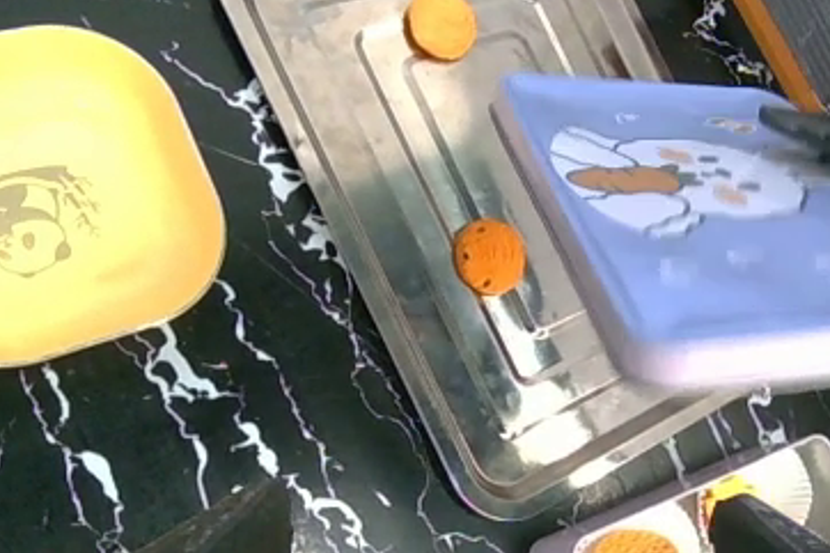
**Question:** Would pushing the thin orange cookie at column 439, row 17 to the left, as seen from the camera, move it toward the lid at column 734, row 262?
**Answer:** no

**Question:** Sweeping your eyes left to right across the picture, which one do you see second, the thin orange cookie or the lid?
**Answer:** the lid

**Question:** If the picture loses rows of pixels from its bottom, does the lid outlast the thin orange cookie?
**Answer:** no

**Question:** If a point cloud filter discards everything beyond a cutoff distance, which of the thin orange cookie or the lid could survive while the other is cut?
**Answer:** the lid

